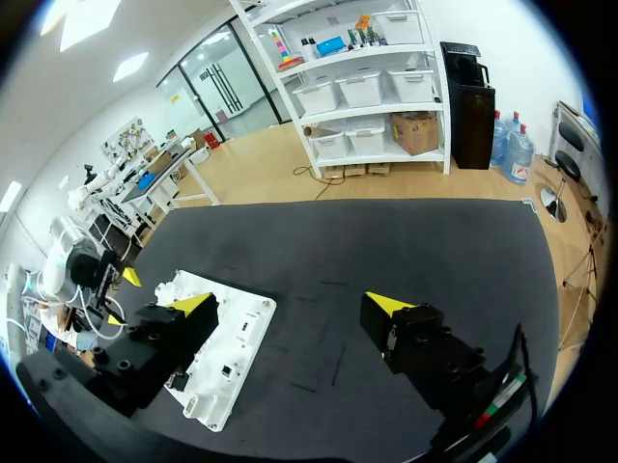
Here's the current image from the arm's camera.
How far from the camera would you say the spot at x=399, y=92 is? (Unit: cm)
around 94.7 cm
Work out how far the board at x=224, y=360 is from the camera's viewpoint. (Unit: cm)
around 25.3 cm
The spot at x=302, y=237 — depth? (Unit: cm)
around 37.5 cm
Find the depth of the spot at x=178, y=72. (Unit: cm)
around 237.1 cm
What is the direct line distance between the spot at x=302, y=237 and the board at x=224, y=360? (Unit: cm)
around 25.5 cm
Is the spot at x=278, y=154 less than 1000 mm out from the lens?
no
